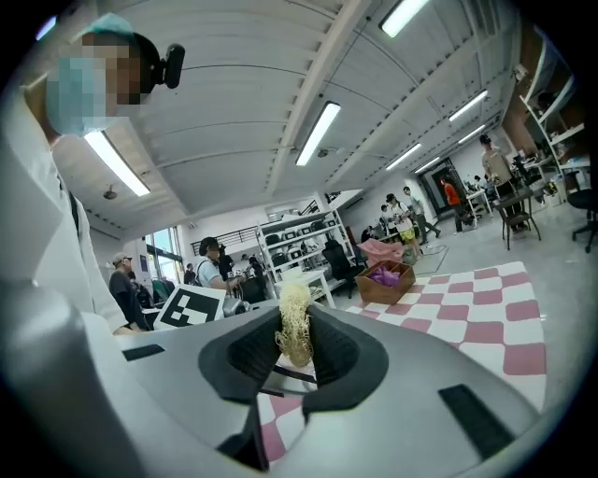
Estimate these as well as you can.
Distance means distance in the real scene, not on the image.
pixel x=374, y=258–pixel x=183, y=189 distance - 3.90m
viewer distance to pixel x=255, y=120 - 1.58m
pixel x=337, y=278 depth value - 2.68m
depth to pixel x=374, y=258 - 2.50m
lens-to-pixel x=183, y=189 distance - 2.20m
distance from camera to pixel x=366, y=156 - 3.35m
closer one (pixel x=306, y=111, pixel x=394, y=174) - pixel x=306, y=111
